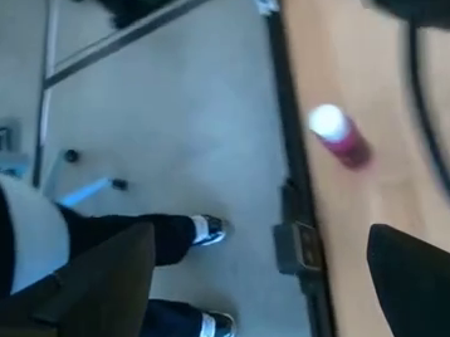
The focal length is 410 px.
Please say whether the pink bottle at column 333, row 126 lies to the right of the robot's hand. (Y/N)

Y

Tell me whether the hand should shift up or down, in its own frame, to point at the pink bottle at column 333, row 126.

down

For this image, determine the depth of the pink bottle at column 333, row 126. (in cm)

34.1 cm

